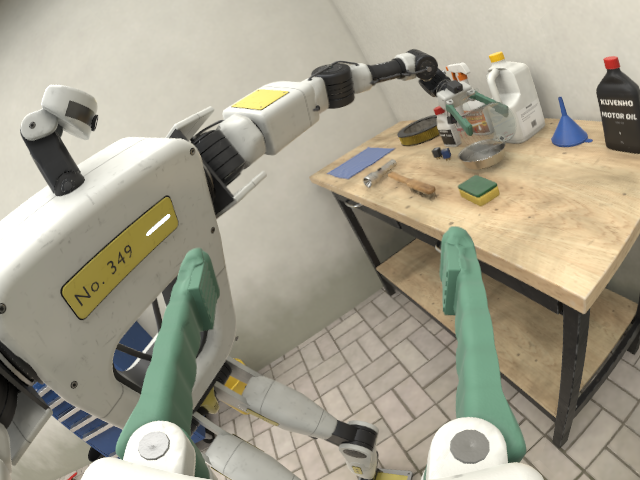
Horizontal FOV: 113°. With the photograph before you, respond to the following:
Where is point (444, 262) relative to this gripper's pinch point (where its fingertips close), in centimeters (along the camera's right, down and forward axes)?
(5.8, -0.2, -2.5)

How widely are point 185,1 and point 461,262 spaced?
1.863 m

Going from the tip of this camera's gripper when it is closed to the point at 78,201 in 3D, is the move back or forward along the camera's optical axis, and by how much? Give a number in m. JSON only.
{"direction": "forward", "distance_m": 0.135}

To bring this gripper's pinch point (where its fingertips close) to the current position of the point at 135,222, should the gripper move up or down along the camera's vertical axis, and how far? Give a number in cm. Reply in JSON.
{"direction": "up", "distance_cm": 3.6}

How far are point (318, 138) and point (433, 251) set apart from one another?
2.920 ft

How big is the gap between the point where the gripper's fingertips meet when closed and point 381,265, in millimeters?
1762

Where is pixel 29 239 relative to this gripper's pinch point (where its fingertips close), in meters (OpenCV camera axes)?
(-0.321, -0.013, 0.080)

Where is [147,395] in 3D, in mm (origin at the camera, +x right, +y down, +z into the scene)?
(-54, 48, 83)

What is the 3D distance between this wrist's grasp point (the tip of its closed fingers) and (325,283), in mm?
1827

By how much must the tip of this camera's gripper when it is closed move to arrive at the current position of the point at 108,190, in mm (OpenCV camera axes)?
(-264, -74, 164)

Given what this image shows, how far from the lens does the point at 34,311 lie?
0.839 feet

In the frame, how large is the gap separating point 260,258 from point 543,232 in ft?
4.962

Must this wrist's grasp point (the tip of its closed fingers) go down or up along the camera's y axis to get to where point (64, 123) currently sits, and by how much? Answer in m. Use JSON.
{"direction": "up", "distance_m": 0.169}

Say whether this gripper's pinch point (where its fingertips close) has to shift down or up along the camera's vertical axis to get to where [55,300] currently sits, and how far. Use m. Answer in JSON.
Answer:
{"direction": "down", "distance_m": 0.057}

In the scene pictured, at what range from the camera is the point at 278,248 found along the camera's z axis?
1.831m

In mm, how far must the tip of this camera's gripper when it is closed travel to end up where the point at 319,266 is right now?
1769

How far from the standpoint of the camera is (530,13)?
65.8 cm

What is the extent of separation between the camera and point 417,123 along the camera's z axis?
1.400 m

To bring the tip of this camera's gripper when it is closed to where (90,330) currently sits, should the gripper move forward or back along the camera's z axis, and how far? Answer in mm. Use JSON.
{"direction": "forward", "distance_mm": 161}

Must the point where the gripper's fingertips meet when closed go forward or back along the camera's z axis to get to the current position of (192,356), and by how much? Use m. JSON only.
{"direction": "back", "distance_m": 0.057}
